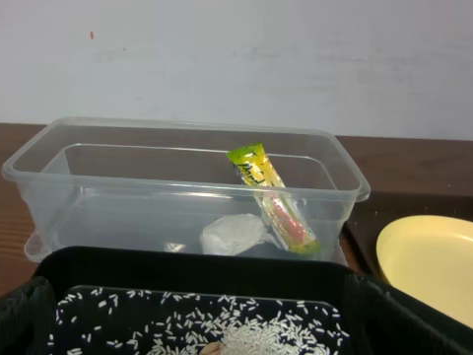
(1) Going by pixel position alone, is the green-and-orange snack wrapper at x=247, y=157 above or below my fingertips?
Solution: Above
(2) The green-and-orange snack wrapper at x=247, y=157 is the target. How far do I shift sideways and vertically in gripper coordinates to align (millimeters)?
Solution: Right by 55 millimeters / down by 58 millimeters
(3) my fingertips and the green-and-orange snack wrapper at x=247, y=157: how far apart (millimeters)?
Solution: 259 millimeters
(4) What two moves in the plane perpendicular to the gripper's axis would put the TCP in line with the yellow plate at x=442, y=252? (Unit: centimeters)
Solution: Right by 26.1 centimeters / down by 14.6 centimeters
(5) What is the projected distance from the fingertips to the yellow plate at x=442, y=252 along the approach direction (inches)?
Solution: 7.7 inches
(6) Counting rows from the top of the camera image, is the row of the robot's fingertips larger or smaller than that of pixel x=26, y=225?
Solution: Larger
